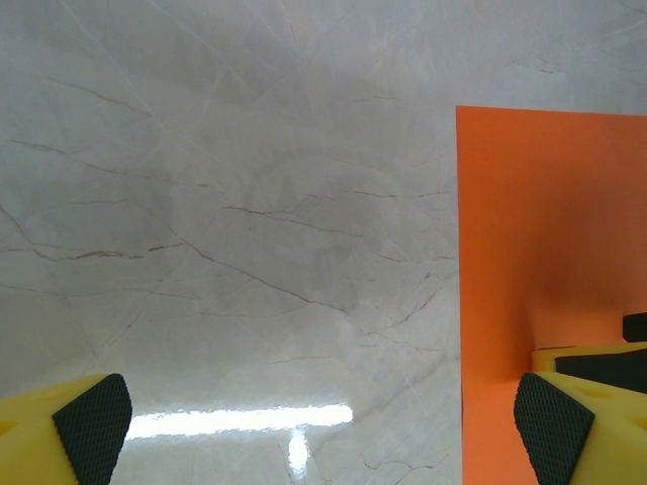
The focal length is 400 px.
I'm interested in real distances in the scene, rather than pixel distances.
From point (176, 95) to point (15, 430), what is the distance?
0.09m

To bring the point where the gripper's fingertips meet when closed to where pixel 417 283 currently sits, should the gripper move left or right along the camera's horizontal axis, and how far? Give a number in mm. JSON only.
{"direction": "right", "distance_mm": 38}

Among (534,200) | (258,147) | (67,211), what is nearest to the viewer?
(67,211)

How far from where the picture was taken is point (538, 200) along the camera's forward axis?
182 mm

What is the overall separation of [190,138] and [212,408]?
81 mm

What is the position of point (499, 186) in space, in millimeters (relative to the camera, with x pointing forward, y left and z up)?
(170, -78, 25)

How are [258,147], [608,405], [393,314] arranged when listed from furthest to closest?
[393,314] > [258,147] > [608,405]

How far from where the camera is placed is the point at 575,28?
0.18m

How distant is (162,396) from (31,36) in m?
0.10

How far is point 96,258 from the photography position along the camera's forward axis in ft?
0.34

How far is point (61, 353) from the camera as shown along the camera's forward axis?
102mm

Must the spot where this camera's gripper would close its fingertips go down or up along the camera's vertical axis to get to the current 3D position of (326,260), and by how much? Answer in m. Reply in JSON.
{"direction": "up", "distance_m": 0.030}

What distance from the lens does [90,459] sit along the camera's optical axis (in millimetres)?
79

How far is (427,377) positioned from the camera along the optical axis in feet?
0.53

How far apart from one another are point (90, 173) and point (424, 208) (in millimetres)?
112

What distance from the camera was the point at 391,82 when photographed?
0.14 m

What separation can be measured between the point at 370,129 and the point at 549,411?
99 millimetres

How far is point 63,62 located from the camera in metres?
0.10

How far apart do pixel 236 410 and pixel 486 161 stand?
0.14m

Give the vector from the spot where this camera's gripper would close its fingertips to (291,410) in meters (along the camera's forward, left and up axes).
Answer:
(0.041, 0.010, -0.021)

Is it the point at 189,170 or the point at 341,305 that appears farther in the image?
the point at 341,305

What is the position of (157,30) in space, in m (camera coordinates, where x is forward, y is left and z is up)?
(0.106, 0.043, 0.058)

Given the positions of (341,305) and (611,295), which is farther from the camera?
(611,295)

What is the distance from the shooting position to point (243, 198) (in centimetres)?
12.1

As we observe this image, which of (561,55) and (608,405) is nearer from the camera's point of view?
(608,405)

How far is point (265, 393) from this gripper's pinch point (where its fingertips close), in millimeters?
43

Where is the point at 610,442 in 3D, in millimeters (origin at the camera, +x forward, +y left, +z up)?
(64, -48, -33)
